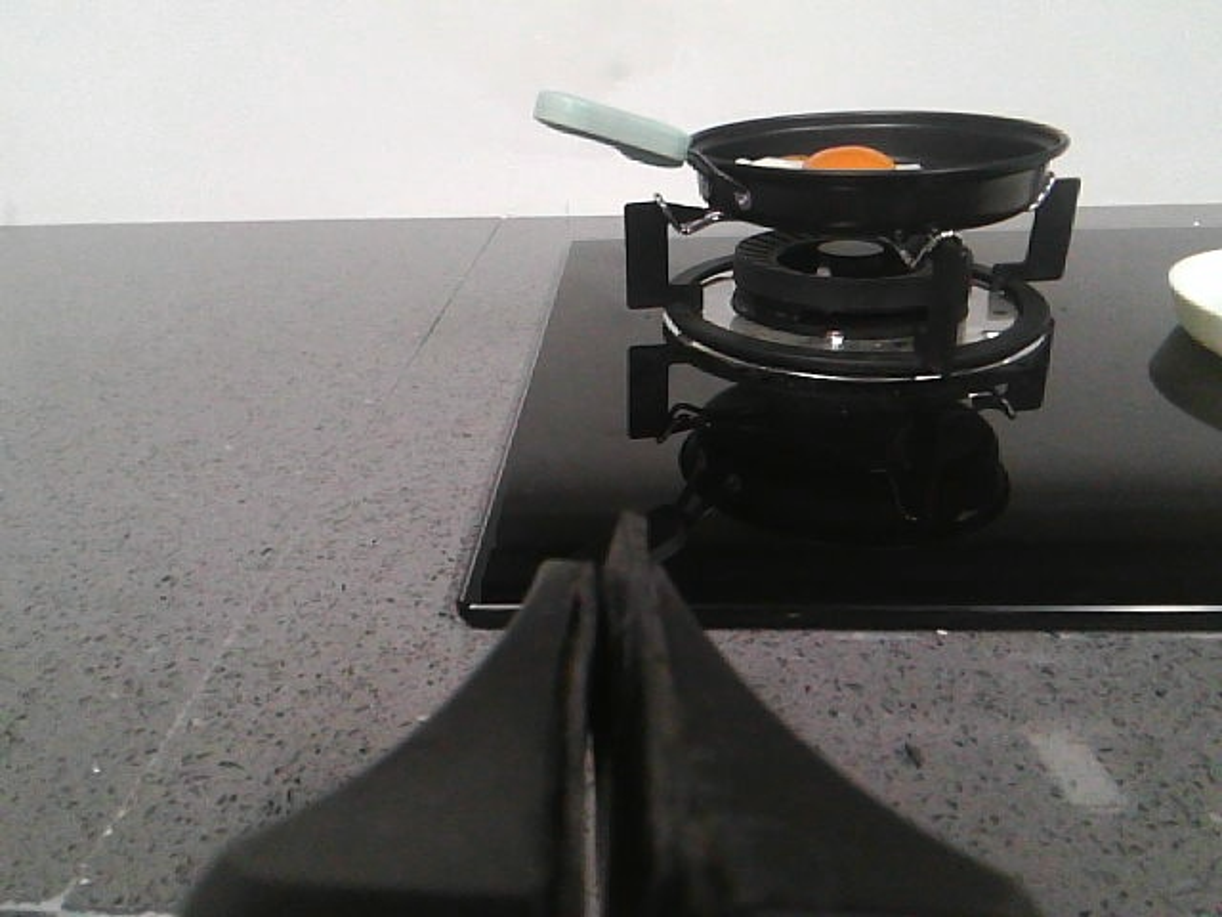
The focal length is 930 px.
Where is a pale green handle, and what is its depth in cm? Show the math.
Location: (652, 142)
Edges: (537, 103), (686, 153)
Size in pixels = √((686 − 537)² + (153 − 103)²) = 157 px
Physical size ≈ 6.1 cm
Distance from the camera = focal length × physical size ÷ size in pixels = 930 × 6.1 ÷ 157 = 36.1 cm
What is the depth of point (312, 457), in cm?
34.9
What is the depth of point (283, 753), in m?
0.21
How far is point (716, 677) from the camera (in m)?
0.09
